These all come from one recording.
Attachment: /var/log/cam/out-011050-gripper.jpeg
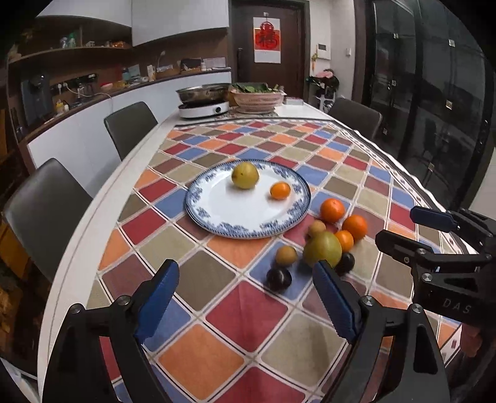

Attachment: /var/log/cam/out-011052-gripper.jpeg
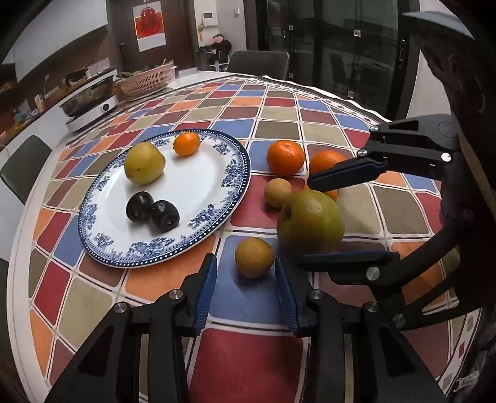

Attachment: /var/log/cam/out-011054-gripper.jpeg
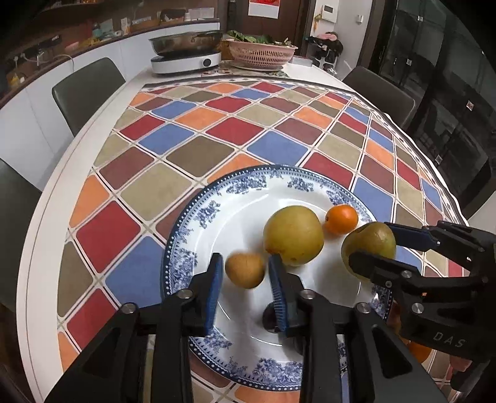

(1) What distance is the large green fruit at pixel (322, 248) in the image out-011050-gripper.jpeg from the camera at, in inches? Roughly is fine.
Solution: The large green fruit at pixel (322, 248) in the image out-011050-gripper.jpeg sits about 8in away.
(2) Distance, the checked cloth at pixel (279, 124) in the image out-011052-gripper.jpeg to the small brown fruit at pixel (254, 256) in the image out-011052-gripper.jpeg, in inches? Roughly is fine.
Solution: Somewhere around 10in.
